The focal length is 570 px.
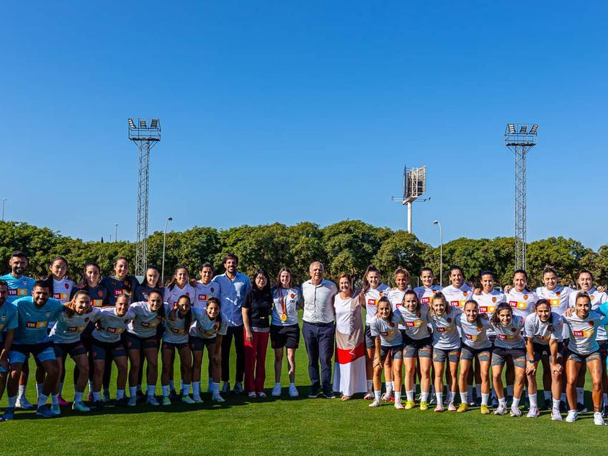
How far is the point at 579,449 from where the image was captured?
572 centimetres

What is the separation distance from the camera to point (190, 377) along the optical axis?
308 inches

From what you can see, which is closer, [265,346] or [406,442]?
[406,442]

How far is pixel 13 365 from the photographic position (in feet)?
22.7

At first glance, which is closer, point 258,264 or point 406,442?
point 406,442

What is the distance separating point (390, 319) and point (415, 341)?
459mm

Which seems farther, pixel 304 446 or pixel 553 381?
pixel 553 381

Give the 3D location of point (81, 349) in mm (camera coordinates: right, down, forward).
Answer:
(-2823, 1541, 7247)

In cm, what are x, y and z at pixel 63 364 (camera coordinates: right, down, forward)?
(-306, 174, 727)

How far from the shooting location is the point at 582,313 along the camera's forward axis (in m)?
6.97

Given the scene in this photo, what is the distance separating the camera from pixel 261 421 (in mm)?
6754

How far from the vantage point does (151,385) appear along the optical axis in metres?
7.59

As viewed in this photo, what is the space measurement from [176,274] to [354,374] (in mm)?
2953

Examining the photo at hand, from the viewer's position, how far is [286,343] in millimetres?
8532

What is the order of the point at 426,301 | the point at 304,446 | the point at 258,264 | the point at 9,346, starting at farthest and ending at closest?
1. the point at 258,264
2. the point at 426,301
3. the point at 9,346
4. the point at 304,446

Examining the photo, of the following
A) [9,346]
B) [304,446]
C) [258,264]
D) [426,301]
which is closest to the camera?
[304,446]

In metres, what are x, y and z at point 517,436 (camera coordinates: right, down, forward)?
(2.36, 2.30, 6.19)

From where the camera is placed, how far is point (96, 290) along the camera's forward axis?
754 cm

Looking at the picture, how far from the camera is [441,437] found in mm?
6095

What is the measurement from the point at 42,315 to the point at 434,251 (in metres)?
45.6

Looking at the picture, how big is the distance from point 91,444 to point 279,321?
11.4ft

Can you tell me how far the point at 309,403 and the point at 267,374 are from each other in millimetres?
2971

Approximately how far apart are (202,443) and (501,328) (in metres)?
4.01
